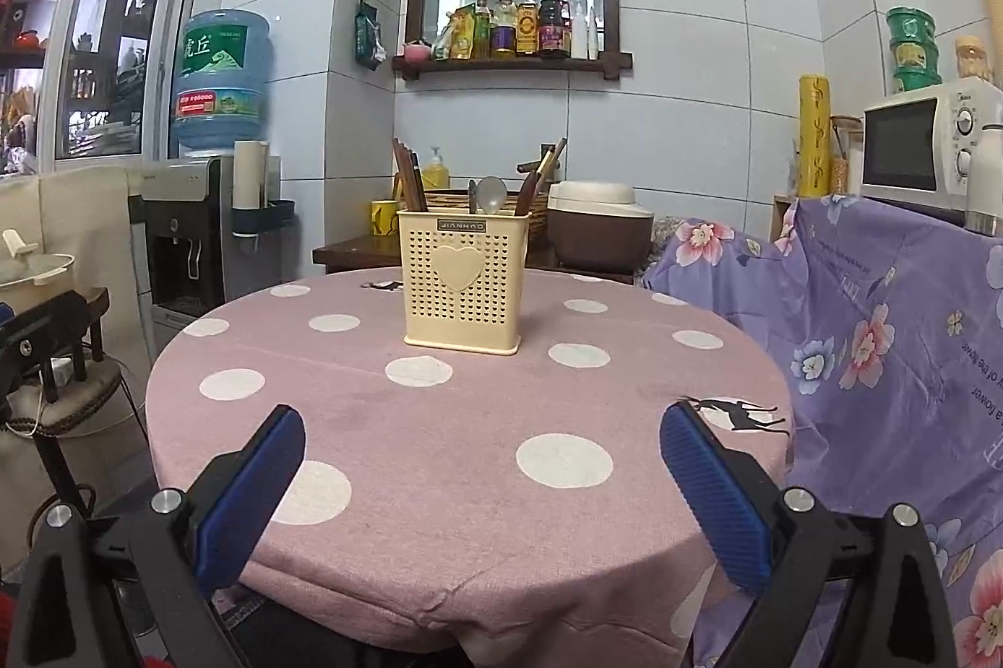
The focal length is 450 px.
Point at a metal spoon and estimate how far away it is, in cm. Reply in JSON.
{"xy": [491, 190], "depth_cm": 50.6}
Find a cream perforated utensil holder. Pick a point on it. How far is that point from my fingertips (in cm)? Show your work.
Where the fingertips would meet: at (485, 402), depth ≈ 12.9 cm
Cream perforated utensil holder: at (464, 265), depth ≈ 48.5 cm
Forward = object depth - fingertip depth = 48.5 - 12.9 = 35.6 cm
Right of the fingertips ≈ -2.0 cm
Down from the fingertips ≈ -5.3 cm
Total distance = √(forward² + right² + down²) = √(35.6² + (-2.0)² + (-5.3)²) = 36.0 cm
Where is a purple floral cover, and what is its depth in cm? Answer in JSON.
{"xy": [853, 336], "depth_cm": 63.4}
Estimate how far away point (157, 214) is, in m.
0.977
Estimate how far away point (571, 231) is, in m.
0.921
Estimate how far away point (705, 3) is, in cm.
110.5
